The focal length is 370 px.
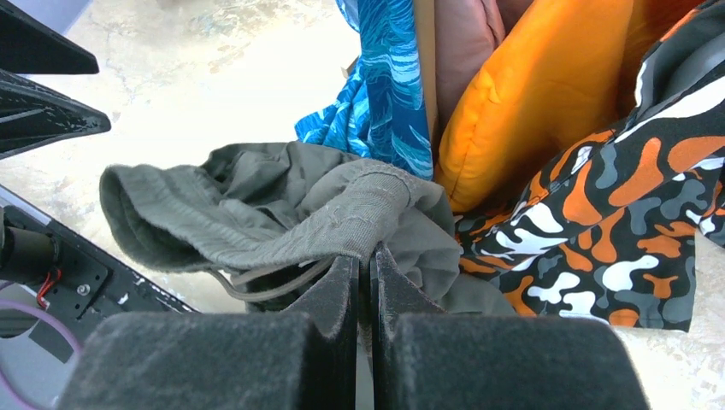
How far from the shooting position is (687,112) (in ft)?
0.47

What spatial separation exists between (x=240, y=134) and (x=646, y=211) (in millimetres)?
496

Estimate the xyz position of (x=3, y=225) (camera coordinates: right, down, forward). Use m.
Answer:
(-0.406, 0.015, 0.407)

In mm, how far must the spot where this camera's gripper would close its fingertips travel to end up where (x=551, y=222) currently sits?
126

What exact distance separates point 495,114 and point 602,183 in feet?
0.24

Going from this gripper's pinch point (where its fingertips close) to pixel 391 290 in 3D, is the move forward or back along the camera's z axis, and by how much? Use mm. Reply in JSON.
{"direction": "back", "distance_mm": 57}

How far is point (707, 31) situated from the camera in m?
0.14

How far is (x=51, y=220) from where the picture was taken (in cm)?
50.0

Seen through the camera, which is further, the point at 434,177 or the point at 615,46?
the point at 434,177

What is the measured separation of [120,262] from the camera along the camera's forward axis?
473mm

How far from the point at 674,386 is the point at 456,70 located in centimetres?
39.0

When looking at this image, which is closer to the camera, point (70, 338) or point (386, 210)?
point (386, 210)

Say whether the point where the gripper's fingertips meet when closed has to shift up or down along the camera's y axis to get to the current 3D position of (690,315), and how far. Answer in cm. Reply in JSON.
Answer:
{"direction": "down", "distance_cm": 8.7}

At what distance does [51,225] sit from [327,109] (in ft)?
1.33

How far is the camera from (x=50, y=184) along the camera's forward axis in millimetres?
521

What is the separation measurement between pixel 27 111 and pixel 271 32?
40.1 centimetres

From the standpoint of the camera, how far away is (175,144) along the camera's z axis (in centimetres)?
51.4

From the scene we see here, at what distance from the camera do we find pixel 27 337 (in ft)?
1.50

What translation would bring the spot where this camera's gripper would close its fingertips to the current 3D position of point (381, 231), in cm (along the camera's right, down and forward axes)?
(0.6, -0.8, -1.1)

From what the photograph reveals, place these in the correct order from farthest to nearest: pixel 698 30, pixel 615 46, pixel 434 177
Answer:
1. pixel 434 177
2. pixel 615 46
3. pixel 698 30

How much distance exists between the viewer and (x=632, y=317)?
1.238ft

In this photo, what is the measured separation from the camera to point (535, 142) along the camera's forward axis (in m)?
0.27

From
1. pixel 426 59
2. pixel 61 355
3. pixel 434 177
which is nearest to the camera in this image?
pixel 426 59

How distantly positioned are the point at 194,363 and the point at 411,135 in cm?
23.4

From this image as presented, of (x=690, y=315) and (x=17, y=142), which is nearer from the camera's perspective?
(x=17, y=142)

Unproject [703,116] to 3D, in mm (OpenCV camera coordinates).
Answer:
(126, -36, 138)

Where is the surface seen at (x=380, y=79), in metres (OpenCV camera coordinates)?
(0.007, -0.086, 0.240)
